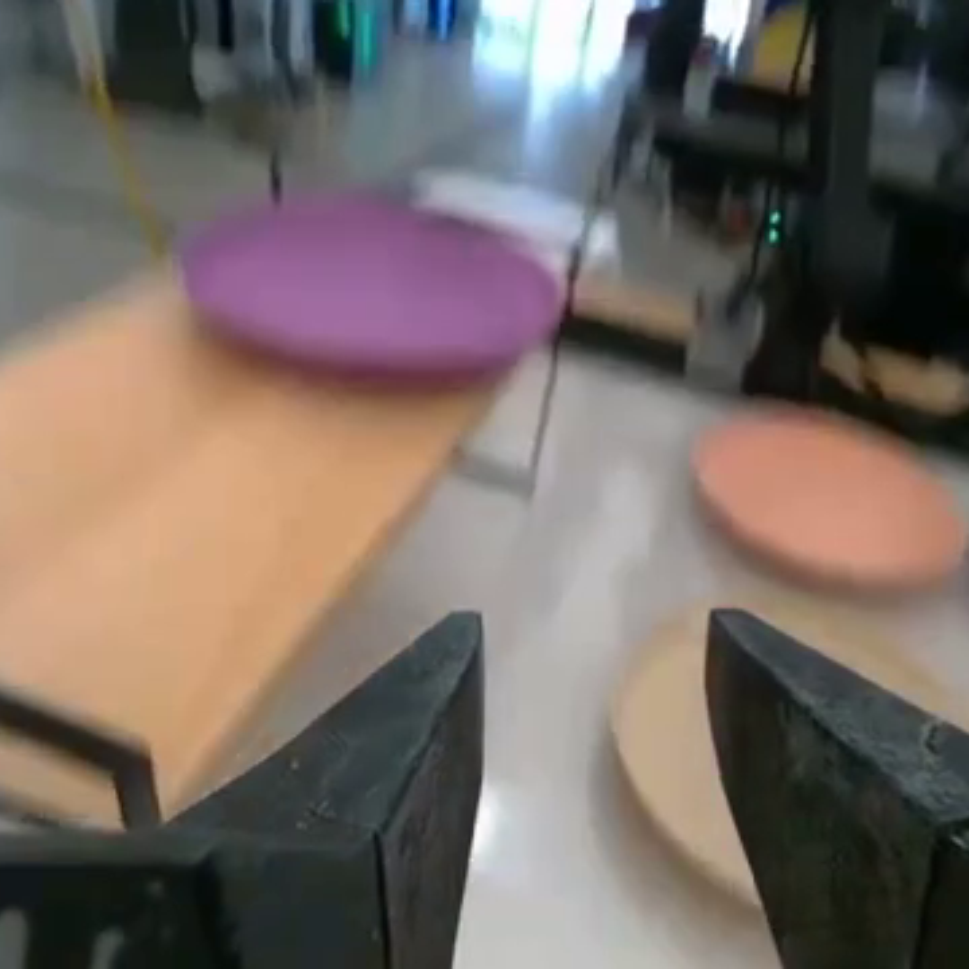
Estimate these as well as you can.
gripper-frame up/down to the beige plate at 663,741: down: 20.3 centimeters
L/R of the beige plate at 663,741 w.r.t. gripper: right
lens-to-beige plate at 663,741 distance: 42.5 centimeters
